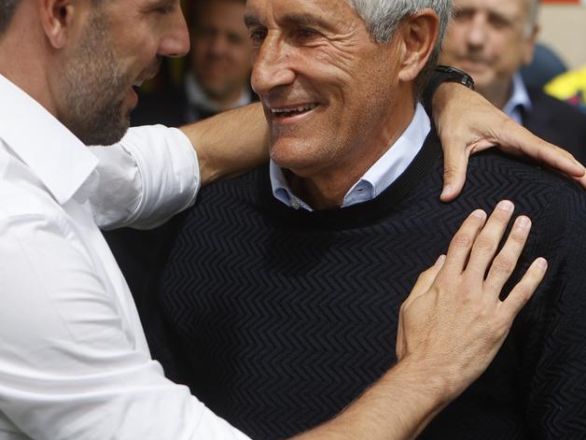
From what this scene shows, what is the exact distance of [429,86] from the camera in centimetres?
196

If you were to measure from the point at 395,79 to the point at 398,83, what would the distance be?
0.02 m

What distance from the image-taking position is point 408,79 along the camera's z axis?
1.78 m

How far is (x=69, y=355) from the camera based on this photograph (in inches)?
49.4

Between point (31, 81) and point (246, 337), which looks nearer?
point (31, 81)

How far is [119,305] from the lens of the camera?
141 cm

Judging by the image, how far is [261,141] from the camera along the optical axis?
1.94 m

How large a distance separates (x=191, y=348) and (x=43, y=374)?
61cm

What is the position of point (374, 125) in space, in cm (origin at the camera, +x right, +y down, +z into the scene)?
(12, -13, 176)

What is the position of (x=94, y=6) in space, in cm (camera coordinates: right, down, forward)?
(-23, -24, 140)

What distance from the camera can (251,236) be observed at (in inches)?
72.8

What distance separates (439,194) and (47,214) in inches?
25.5

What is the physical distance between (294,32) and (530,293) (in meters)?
0.49

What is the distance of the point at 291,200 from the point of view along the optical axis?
184 centimetres

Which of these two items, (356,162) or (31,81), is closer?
(31,81)

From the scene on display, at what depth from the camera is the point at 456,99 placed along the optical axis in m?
1.85

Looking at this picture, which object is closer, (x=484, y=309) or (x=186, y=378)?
(x=484, y=309)

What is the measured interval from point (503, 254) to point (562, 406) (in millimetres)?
211

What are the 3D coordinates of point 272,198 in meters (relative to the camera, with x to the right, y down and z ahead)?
(-0.03, -0.03, 1.86)

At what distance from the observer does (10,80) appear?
1.39m

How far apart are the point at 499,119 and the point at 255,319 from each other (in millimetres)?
448
